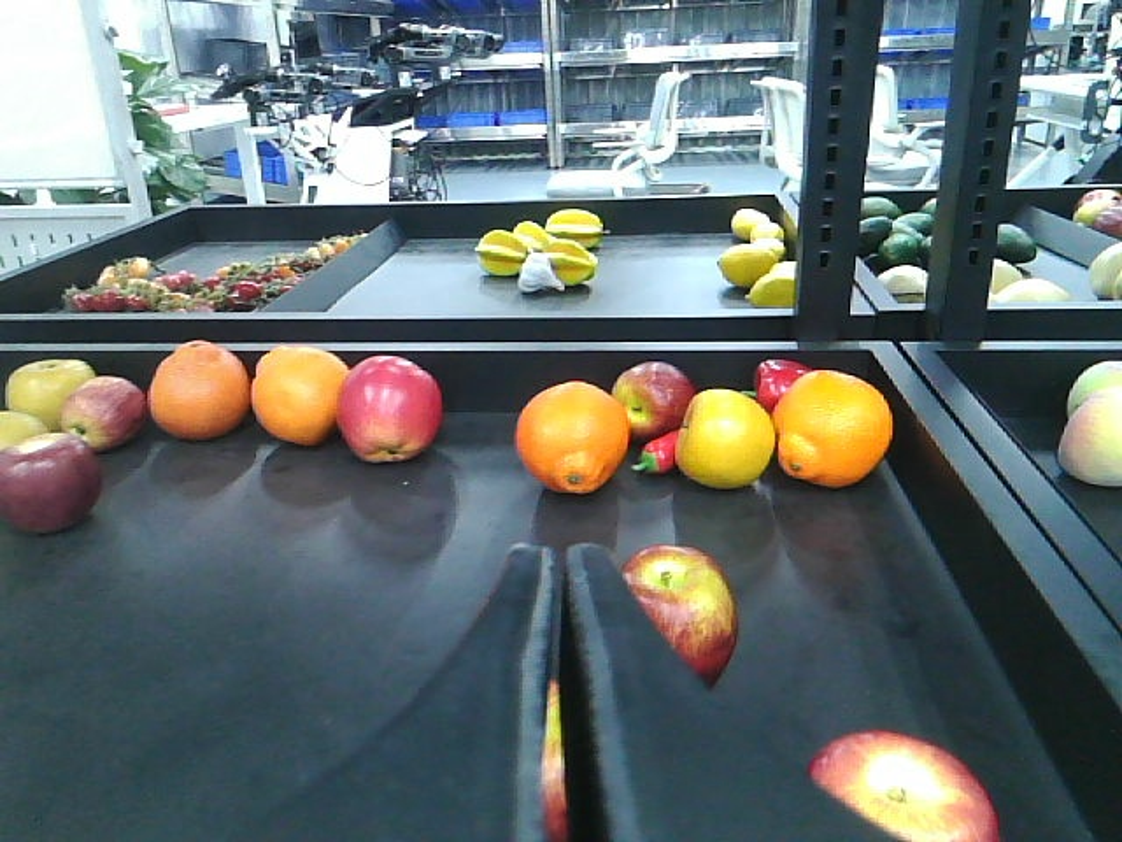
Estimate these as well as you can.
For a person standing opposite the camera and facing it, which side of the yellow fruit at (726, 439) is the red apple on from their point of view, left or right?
right

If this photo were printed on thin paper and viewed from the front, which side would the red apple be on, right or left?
left

